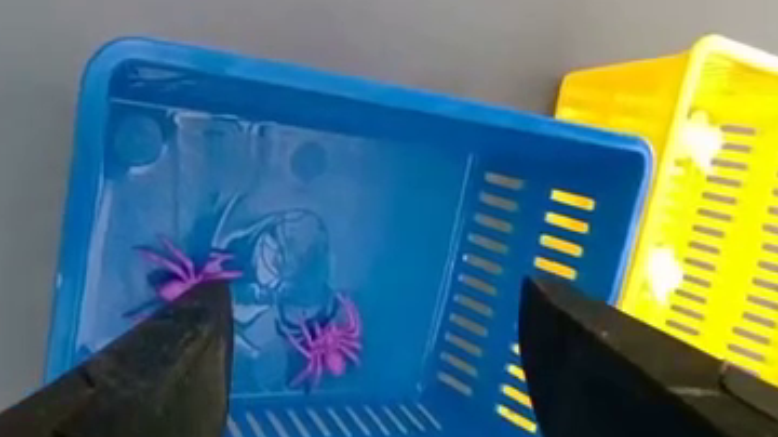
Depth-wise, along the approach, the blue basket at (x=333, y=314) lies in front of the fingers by 10 centimeters.
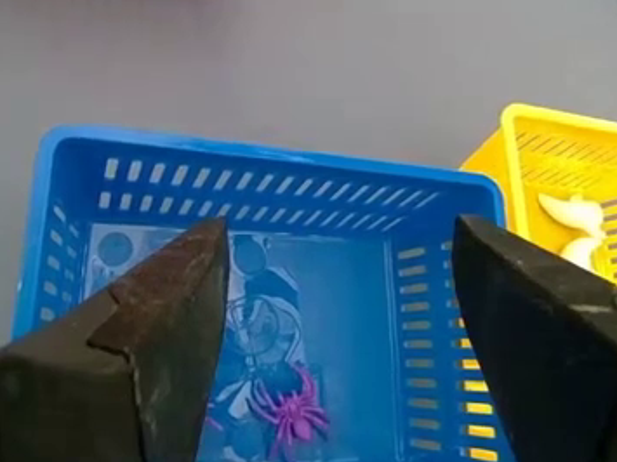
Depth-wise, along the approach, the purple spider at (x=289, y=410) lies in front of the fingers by 6 centimeters.
